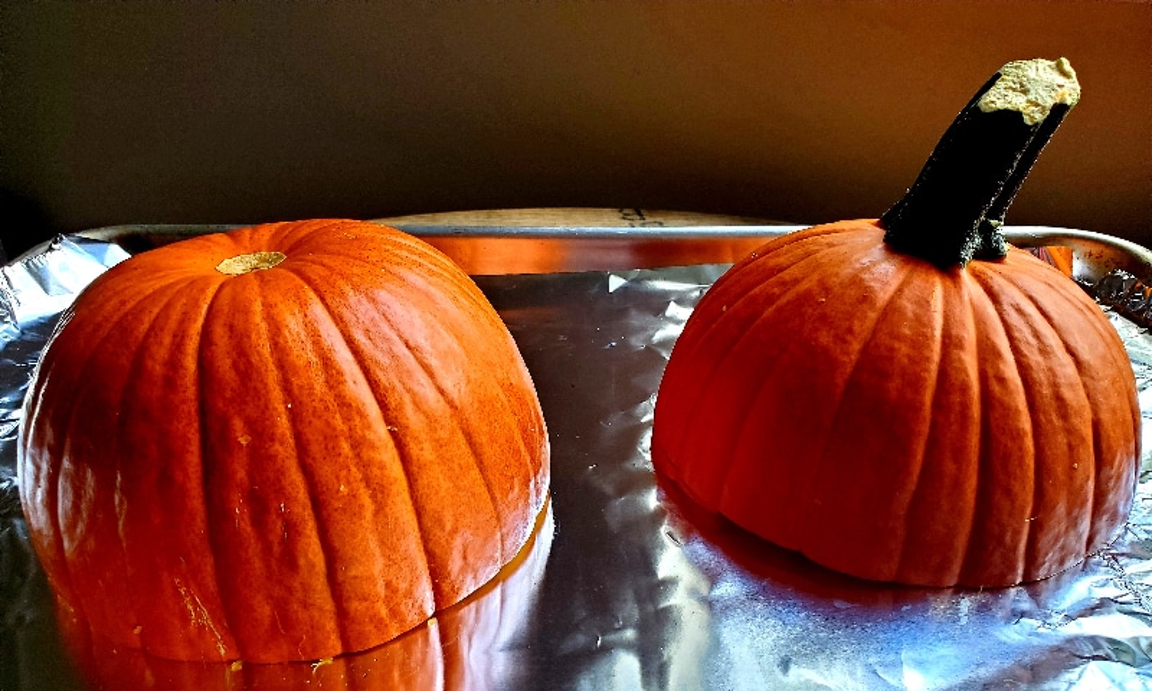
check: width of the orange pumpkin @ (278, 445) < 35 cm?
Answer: yes
